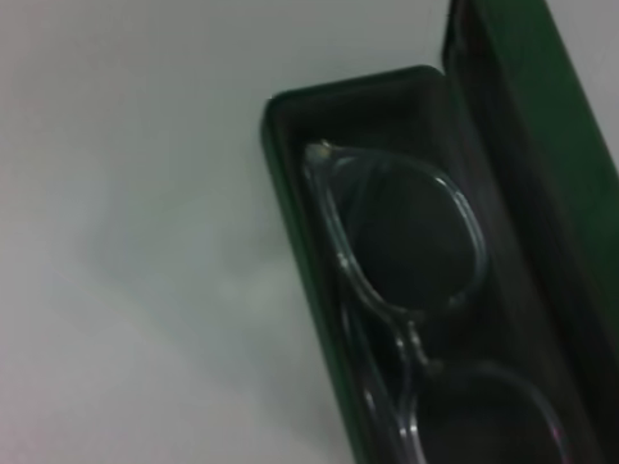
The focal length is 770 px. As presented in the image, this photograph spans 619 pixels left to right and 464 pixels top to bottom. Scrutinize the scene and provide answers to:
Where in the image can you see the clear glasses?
(394, 255)

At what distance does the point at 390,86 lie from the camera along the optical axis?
264 millimetres

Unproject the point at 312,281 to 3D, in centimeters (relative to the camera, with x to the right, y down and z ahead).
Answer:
(0.1, 1.6, 24.4)

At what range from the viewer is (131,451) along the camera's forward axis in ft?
0.763

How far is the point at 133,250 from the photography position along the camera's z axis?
25.1 cm

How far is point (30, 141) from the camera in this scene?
255 mm

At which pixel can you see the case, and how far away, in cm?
(550, 127), 19.2 cm

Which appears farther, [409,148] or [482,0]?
[409,148]

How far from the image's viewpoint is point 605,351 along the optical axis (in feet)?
0.624

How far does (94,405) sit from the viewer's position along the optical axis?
234 millimetres

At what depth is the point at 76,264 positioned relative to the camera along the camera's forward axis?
0.806ft

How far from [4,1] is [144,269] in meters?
0.106

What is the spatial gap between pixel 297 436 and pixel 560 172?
0.377 ft

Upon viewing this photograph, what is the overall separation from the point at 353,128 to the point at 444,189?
0.120ft

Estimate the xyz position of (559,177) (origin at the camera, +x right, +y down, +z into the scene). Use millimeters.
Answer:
(61, -13, 190)

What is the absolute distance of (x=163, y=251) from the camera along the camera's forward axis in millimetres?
252

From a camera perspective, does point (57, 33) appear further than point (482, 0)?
Yes

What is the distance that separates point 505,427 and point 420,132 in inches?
3.95
